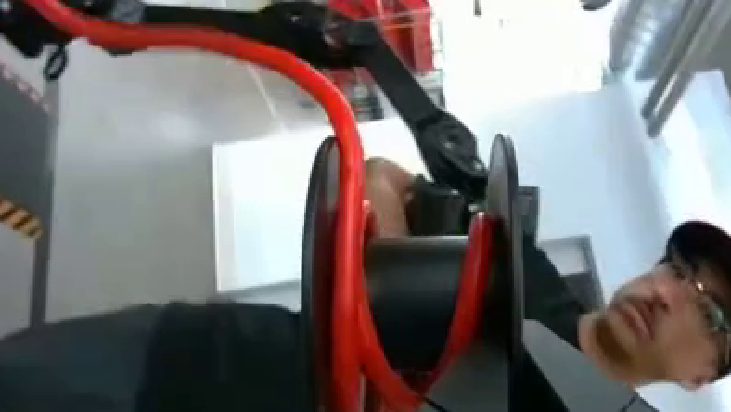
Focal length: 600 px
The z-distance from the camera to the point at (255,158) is 11ft.
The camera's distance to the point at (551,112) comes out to 11ft.
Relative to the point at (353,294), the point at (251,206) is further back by 10ft.
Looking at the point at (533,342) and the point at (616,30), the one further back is the point at (616,30).
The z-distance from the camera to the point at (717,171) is 10ft.
